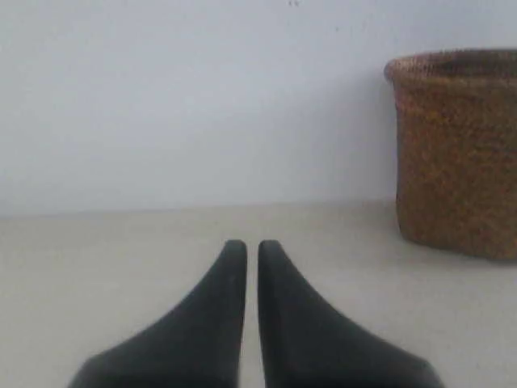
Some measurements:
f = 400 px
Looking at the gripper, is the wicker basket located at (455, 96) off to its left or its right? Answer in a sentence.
With respect to the fingers, the wicker basket is located on the right.
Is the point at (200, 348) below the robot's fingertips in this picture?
Yes.
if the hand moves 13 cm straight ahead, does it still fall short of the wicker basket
yes
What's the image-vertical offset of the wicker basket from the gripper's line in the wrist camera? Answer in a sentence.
According to the wrist camera, the wicker basket sits relative to the claw's center line at 0.2 cm up.
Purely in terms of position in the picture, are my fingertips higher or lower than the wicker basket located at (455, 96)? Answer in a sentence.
The fingertips are lower in the picture.
